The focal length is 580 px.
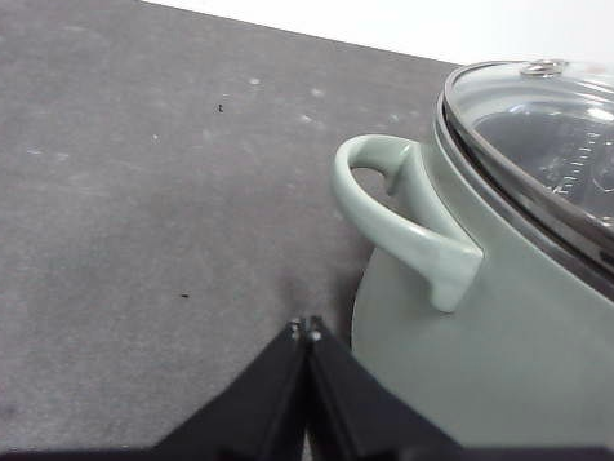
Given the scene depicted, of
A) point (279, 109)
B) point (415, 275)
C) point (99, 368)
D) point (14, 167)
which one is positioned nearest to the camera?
point (415, 275)

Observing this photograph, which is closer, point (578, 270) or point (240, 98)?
point (578, 270)

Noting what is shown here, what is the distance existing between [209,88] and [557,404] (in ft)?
1.404

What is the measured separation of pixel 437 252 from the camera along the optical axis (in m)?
0.191

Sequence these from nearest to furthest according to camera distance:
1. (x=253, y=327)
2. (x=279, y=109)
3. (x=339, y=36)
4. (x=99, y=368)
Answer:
(x=99, y=368), (x=253, y=327), (x=279, y=109), (x=339, y=36)

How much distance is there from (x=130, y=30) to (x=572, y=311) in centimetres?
56.0

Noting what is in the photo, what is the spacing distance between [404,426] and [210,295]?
0.236 meters

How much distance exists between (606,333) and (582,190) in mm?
173

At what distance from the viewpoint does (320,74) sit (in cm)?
61.4

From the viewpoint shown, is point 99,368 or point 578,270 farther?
point 99,368

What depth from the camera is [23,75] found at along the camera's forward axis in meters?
0.473

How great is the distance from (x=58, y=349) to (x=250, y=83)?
0.357 metres

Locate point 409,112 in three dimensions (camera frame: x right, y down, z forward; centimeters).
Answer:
(10.1, -11.5, 57.3)

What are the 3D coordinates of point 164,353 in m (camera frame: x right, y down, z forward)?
(-0.066, 0.057, 0.274)

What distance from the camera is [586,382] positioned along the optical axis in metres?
0.170

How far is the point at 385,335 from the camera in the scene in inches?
9.73

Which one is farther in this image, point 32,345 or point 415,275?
point 32,345

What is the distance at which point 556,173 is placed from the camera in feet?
1.009

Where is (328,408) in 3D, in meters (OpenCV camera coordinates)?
(0.003, 0.028, 0.092)

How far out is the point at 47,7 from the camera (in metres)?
0.614

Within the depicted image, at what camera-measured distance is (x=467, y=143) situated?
0.668 ft

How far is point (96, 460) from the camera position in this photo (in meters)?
0.057
